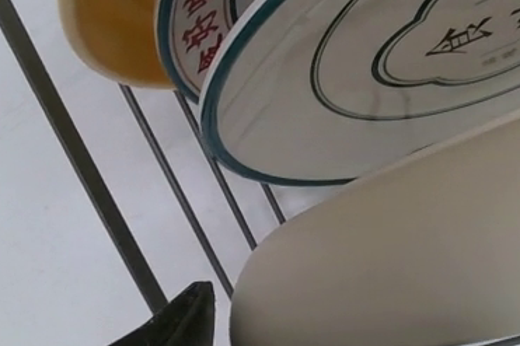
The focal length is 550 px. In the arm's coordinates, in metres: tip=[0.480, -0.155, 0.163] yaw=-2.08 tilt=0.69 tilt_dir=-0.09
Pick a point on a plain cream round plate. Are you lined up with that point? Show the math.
Plain cream round plate: at (495, 241)
Going straight down, the gripper lands at: (352, 194)
Offset right in the image: about 0.057 m
Offset up in the image: about 0.033 m (measured in the arm's xy plane; from this camera angle, the point appears below the landing spot)
Image right, in the arm's axes = (cos(yaw), sin(yaw)) = (cos(-2.08), sin(-2.08)) = (-0.487, -0.873)
Image up, in the arm's axes = (-sin(yaw), cos(yaw)) = (0.873, -0.487)
Move = offset right * image right + offset up * image up = 0.057 * (-0.487, -0.873) + 0.033 * (0.873, -0.487) = (0.001, -0.066) m
New position = tip + move = (0.480, -0.155) + (0.001, -0.066) = (0.481, -0.221) m
Distance to move = sqrt(0.001^2 + (-0.066)^2) = 0.066 m
Lined up (within 0.02 m)? 0.066 >= 0.02, so no
